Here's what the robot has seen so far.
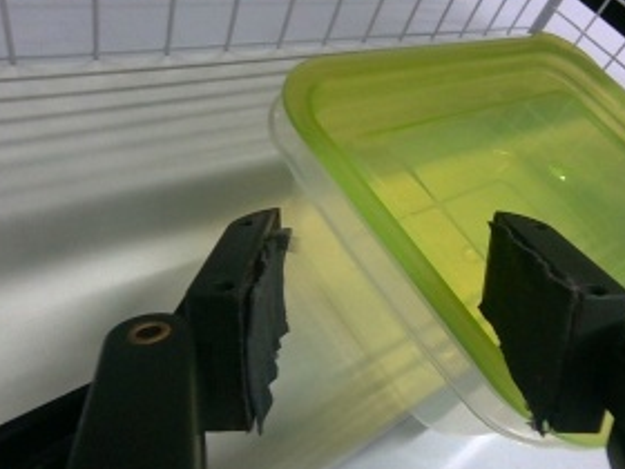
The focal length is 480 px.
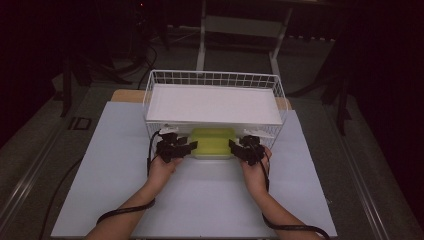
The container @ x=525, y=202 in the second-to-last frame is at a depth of 203 millimetres.
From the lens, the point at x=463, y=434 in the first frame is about 148 millimetres away.
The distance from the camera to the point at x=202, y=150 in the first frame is 166 millimetres.
